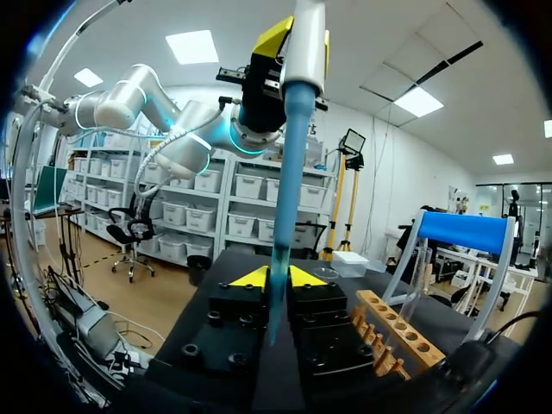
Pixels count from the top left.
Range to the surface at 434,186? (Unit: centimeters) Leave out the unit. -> 273.2
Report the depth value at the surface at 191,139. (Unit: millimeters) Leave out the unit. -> 306
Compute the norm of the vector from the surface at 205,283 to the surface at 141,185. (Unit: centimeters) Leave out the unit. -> 185.0
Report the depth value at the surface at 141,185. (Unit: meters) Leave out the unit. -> 1.609
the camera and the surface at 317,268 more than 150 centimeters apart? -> no
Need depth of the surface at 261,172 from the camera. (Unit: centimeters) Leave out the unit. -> 229.1
